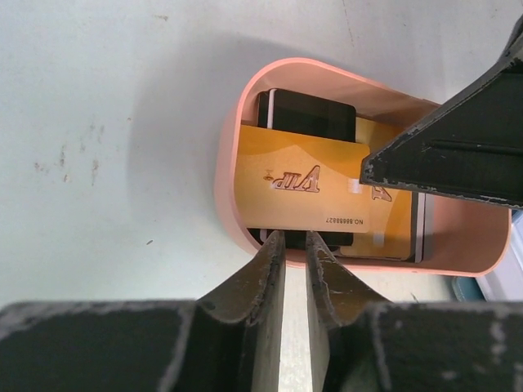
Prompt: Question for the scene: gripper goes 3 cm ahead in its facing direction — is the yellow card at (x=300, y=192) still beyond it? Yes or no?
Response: yes

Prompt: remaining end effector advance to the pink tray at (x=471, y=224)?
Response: about 5.1 cm

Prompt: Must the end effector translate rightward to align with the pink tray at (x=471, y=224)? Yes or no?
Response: yes

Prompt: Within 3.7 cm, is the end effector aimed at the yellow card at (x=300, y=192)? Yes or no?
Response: yes

